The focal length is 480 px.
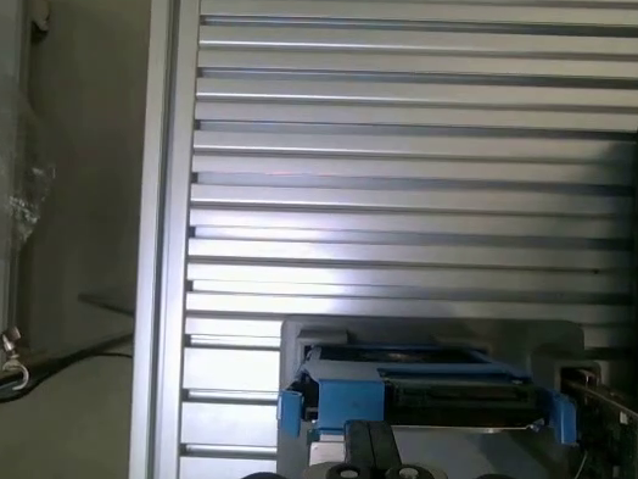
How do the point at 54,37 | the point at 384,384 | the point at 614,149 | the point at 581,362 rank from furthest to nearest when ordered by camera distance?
the point at 54,37 → the point at 614,149 → the point at 581,362 → the point at 384,384

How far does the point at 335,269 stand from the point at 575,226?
17.6 cm

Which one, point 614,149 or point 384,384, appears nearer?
point 384,384

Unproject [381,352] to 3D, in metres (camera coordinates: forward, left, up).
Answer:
(0.289, -0.038, -0.069)

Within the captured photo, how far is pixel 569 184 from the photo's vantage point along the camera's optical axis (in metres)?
0.343

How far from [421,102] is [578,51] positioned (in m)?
0.122

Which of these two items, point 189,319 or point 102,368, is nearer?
point 189,319

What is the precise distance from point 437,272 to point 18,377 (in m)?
0.372

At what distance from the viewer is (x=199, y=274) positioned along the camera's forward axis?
13.93 inches

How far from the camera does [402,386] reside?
0.192 meters

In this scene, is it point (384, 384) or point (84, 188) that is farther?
point (84, 188)

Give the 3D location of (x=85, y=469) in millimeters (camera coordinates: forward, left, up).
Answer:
(1164, 572, -565)

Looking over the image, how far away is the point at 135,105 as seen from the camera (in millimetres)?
1222

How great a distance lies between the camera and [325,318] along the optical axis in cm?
34.3

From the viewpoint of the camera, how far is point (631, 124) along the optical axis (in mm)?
343

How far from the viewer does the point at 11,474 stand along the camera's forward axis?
1175 mm

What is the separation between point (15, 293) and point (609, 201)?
1218mm

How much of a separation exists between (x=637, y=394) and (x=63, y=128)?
4.325ft

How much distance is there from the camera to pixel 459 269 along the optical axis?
34.3 cm

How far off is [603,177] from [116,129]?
115.8 cm

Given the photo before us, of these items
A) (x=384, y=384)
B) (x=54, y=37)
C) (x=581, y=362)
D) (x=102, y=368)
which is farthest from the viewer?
(x=54, y=37)

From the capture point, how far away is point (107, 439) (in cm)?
116.7

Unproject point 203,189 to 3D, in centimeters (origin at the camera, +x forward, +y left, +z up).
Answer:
(35.8, 8.5, 3.7)
